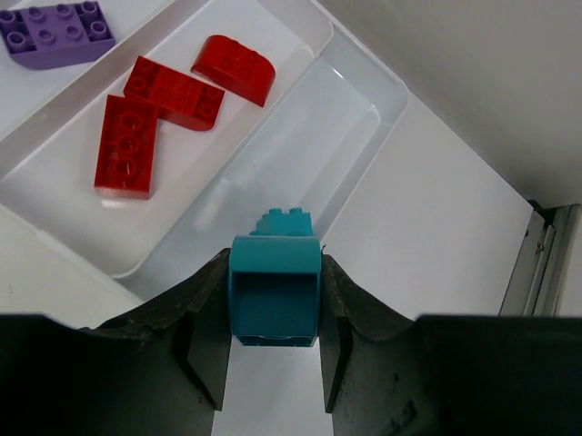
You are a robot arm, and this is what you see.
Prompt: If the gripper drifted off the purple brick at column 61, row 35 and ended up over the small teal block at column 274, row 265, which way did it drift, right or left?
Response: right

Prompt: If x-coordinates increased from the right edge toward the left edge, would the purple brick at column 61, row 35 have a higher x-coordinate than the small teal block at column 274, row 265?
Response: yes

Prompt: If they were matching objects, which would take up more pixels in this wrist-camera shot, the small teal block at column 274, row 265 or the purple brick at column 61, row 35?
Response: the small teal block

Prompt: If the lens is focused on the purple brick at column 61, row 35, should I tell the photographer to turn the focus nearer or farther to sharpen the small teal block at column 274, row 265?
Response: nearer

